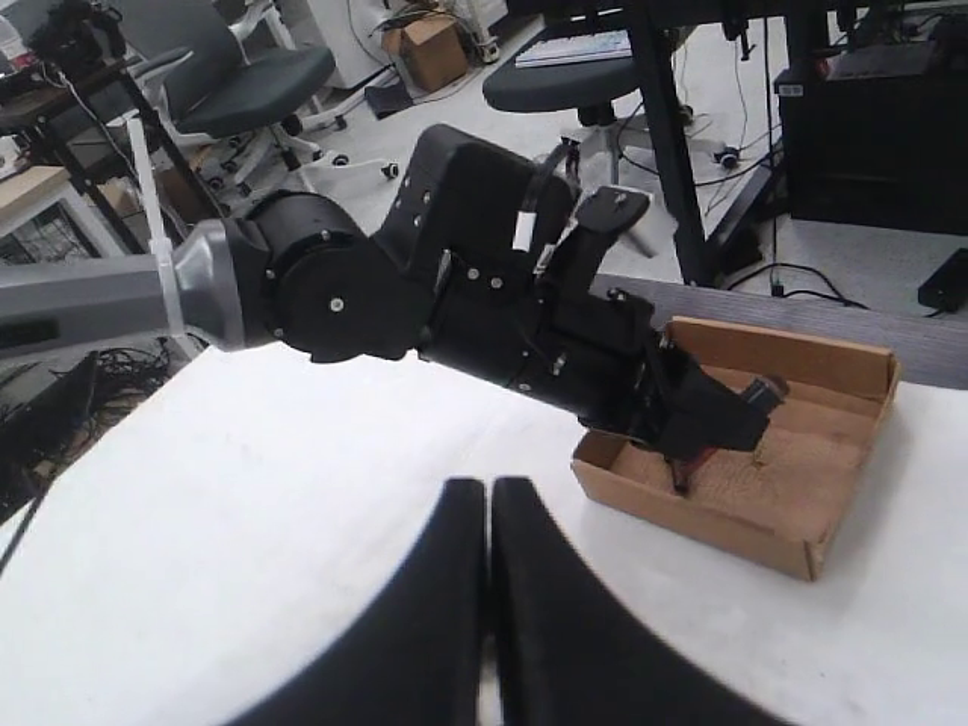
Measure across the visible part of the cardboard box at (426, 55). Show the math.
Real size: about 31.0 cm
Endpoints: (398, 66), (459, 43)
Size in the image = sqrt((459 - 398)^2 + (66 - 43)^2) = 65 px
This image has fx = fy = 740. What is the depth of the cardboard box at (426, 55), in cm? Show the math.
Depth = focal length * real size / size in the image = 740 * 31.0 / 65 = 352.9 cm
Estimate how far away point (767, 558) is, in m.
0.428
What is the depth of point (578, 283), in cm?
35.7
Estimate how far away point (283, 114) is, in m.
2.419
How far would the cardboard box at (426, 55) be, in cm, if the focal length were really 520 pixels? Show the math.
Depth = focal length * real size / size in the image = 520 * 31.0 / 65 = 248.0 cm
